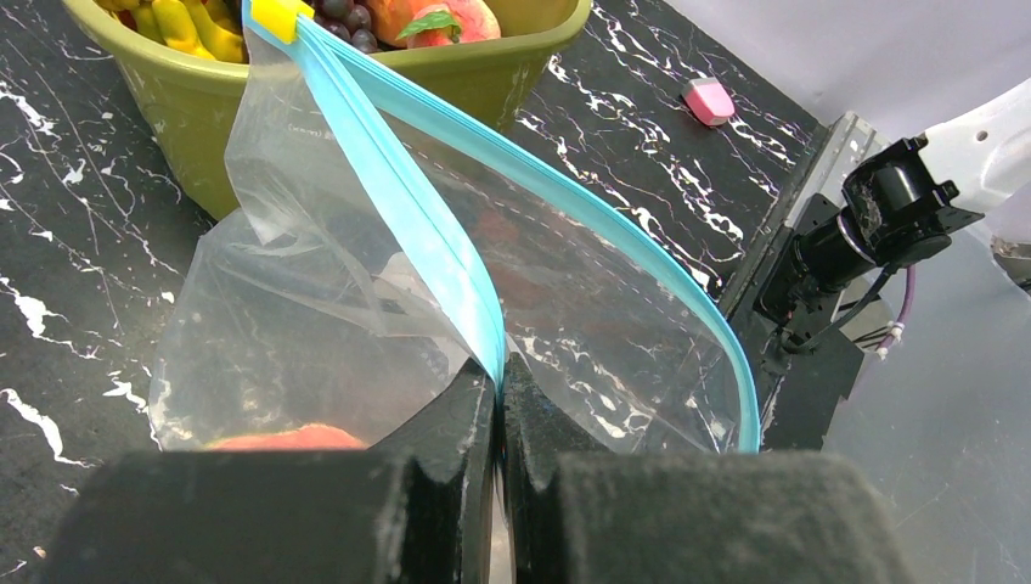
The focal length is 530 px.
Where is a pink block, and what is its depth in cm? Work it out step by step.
Location: (706, 97)
Edges: (691, 80), (725, 120)
Span in pixels = √((725 − 691)² + (120 − 80)²) = 52 px
Actual span ≈ 5.9 cm
Depth = focal length × actual span / span in pixels = 530 × 5.9 / 52 = 60.1 cm
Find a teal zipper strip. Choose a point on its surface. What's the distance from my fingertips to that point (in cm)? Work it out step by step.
Where the fingertips would meet: pixel (498, 363), depth ≈ 14.9 cm
Teal zipper strip: pixel (427, 230), depth ≈ 11.9 cm
Forward = object depth − fingertip depth = 11.9 − 14.9 = -3.0 cm
Right of the fingertips ≈ -1.6 cm
Down from the fingertips ≈ -3.4 cm
Distance = √(forward² + right² + down²) = √((-3.0)² + (-1.6)² + (-3.4)²) = 4.8 cm
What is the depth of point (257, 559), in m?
0.030
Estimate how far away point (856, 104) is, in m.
0.669
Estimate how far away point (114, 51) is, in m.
0.212
